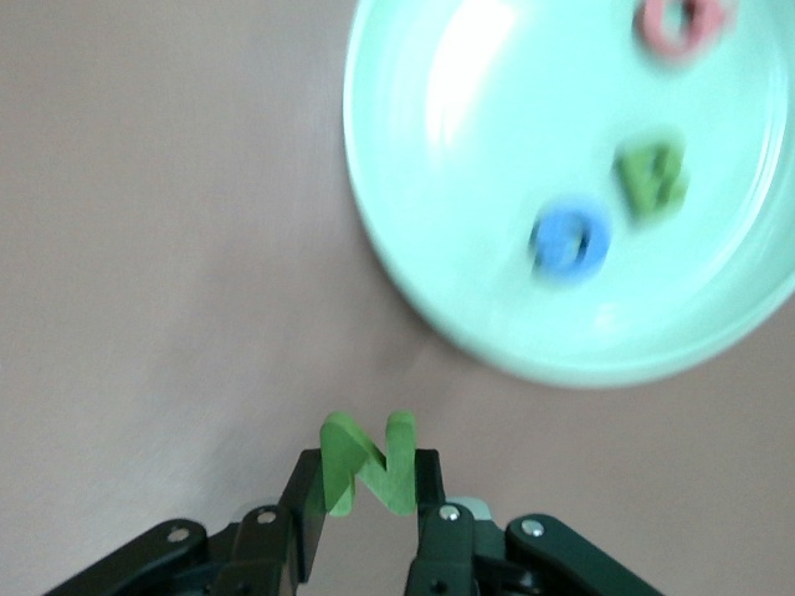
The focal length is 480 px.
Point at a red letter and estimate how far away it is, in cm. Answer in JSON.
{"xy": [678, 22], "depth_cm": 18.9}
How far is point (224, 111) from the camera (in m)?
0.190
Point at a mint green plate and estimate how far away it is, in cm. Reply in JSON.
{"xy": [434, 186], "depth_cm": 19.5}
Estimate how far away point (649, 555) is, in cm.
23.5
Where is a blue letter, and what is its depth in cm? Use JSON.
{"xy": [569, 242], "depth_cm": 19.6}
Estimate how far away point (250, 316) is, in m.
0.204
